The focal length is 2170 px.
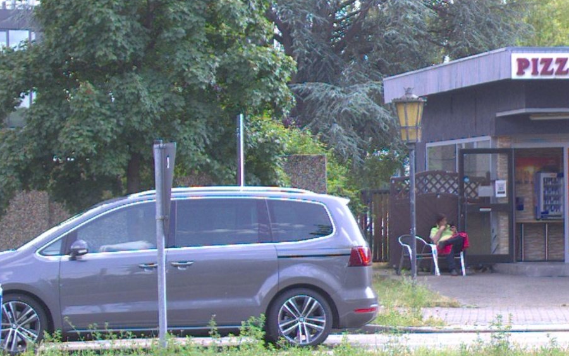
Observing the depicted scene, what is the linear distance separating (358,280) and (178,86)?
10785mm

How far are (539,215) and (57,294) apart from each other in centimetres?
2016

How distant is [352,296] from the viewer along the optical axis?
22.4 m

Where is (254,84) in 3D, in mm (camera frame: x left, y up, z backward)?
(462, 1427, -33403)

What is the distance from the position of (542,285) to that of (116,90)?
8.30m

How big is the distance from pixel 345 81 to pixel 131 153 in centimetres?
2796

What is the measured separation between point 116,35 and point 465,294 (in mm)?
6720

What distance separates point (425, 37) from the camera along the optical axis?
62.8m

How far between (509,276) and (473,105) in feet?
18.8

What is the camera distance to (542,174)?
4085 centimetres

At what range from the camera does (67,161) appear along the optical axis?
33731 mm

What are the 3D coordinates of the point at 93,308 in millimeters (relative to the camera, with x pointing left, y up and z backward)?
(1930, -1311, -22006)

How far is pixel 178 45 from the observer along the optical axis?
111ft

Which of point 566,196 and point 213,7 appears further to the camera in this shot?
point 566,196

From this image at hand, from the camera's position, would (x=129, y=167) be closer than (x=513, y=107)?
Yes

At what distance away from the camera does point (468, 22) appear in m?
67.0

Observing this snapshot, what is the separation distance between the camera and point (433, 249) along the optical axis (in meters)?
33.8

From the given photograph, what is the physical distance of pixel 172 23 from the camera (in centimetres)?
3469

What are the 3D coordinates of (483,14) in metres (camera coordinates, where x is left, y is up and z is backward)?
(-5.83, 4.75, -63.36)

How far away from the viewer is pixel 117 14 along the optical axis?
32205mm
